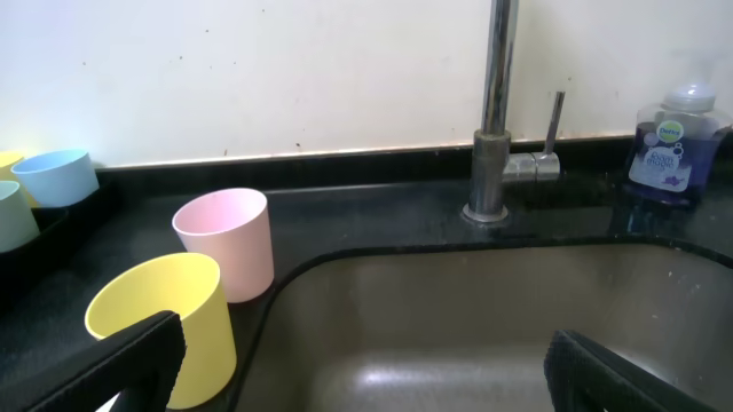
sensor-to-yellow cup at (174, 284) distance: 0.264 m
the pink cup at (220, 240) forward distance from tips along the gripper's pointing direction: 0.174 m
jaw tip to the faucet at (497, 166) distance: 0.329 m
the yellow cup at (174, 284) left-right relation to gripper: left
the pink cup at (220, 240) L/R of the fingertips: left
